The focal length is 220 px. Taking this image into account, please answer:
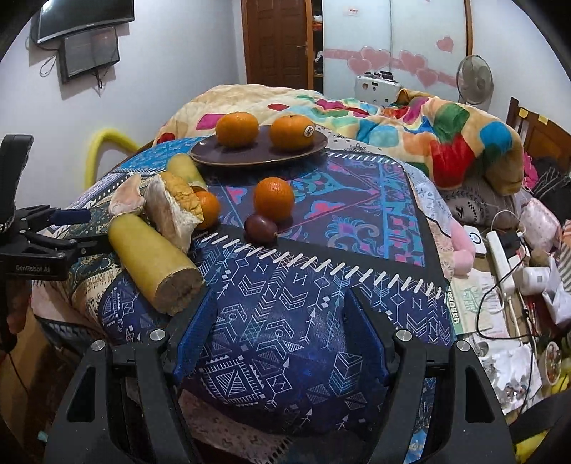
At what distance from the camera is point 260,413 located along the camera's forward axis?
0.09 m

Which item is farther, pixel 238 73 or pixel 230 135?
pixel 238 73

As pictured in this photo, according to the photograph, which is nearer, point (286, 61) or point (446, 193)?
point (446, 193)

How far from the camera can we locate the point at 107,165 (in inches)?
39.87

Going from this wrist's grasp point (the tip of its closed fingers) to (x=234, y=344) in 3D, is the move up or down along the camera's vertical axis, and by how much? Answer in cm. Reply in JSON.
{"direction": "down", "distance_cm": 2.0}

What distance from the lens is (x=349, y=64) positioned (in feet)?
4.74

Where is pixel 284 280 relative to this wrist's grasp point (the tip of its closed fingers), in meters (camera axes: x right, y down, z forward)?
(0.002, -0.009, 0.009)

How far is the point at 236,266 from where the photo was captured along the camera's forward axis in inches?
5.86

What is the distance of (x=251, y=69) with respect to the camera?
7.098 ft

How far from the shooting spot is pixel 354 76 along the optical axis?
1506 mm

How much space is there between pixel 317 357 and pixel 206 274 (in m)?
0.09

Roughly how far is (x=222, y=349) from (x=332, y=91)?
2158mm

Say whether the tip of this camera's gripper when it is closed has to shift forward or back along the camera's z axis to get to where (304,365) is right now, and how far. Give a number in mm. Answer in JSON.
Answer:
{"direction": "back", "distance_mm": 32}

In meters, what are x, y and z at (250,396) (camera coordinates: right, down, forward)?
(-0.014, 0.080, 0.090)

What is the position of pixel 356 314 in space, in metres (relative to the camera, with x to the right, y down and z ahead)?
(0.036, 0.036, 0.095)

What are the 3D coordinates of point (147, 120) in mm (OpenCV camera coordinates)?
(-947, -839, 1221)

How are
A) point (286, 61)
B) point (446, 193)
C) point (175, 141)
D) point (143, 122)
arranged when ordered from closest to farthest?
point (175, 141), point (446, 193), point (143, 122), point (286, 61)

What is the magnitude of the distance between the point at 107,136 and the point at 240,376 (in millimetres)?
1460

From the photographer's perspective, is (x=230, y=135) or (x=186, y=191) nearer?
(x=186, y=191)

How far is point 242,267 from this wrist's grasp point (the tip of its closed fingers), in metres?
0.04

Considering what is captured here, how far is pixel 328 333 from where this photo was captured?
0.359 feet

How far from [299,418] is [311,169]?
243 mm

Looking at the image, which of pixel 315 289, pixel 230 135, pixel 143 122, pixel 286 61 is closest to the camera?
pixel 315 289

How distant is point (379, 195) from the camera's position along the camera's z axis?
0.21 metres

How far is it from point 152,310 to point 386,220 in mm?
195

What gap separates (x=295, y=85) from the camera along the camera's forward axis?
7.138 feet

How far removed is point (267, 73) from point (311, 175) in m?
2.73
